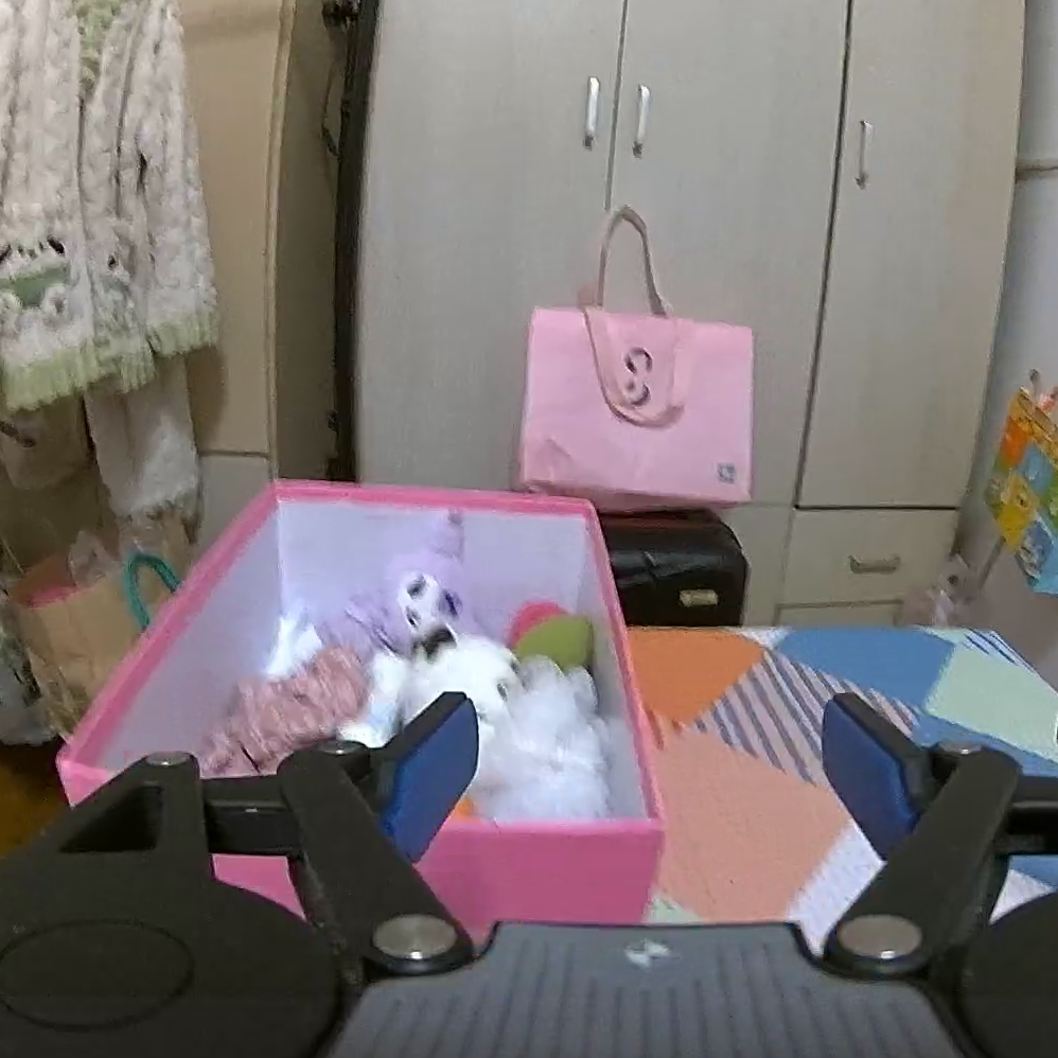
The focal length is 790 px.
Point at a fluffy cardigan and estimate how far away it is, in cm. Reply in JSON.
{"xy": [52, 229], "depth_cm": 69.5}
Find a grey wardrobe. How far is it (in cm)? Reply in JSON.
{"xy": [671, 42], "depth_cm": 101.7}
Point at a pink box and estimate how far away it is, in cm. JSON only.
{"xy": [312, 545], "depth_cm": 47.8}
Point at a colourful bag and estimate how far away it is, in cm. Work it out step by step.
Location: (635, 416)
Opposite edges: (528, 356), (752, 361)
Apparent size = sqrt((752 - 528)^2 + (361 - 356)^2) = 224 px
Real size: about 31.8 cm
Depth = focal length * real size / apparent size = 790 * 31.8 / 224 = 112.2 cm
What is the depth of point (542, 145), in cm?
104.2
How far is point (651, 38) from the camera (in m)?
1.009
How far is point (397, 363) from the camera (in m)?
1.116
